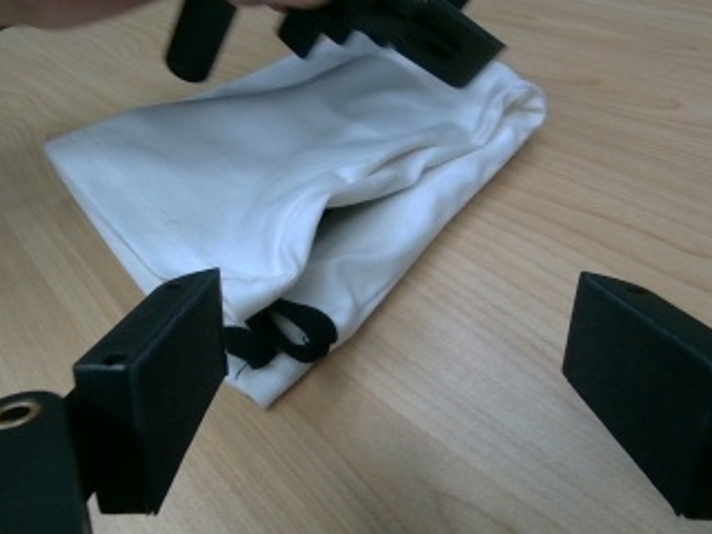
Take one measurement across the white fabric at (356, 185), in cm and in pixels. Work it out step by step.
Actual size ≈ 18.4 cm
Endpoints: (125, 266), (541, 121)
Apparent size = √((541 - 125)² + (266 - 121)²) = 441 px
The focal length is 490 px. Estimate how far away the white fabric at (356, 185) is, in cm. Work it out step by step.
Depth = focal length · actual size / apparent size = 490 · 18.4 / 441 = 20.4 cm
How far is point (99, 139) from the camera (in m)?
0.235
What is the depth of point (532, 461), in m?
0.131
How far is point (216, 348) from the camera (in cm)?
9.3
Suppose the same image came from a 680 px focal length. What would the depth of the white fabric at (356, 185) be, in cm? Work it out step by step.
Depth = focal length · actual size / apparent size = 680 · 18.4 / 441 = 28.4 cm
